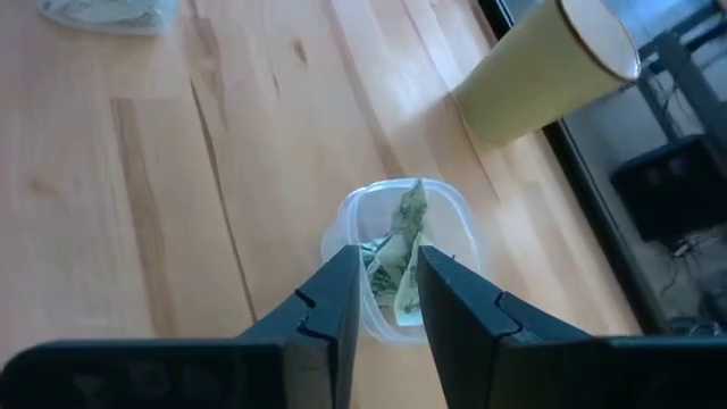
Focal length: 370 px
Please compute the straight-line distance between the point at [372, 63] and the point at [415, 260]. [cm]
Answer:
19.4 centimeters.
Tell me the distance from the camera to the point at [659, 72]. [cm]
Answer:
239.9 centimeters.
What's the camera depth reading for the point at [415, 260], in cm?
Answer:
19.4 centimeters.
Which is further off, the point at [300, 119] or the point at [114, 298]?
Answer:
The point at [300, 119].
